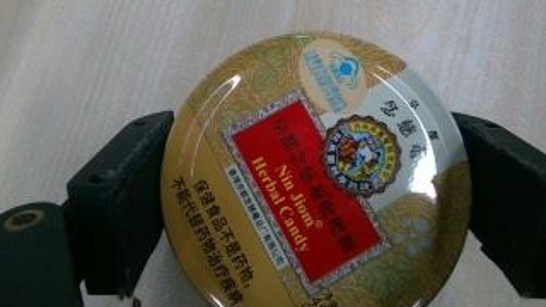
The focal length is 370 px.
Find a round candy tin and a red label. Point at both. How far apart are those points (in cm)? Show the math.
Round candy tin: at (314, 185), depth ≈ 7.5 cm
Red label: at (330, 232), depth ≈ 8.1 cm
Gap across the image ≈ 1.2 cm
Depth gap = 8.1 − 7.5 = 0.6 cm
Total distance = √(gap across the image² + depth gap²) = √(1.2² + 0.6²) = 1.3 cm
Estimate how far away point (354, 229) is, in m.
0.078
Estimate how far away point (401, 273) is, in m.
0.071
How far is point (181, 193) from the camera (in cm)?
7.3
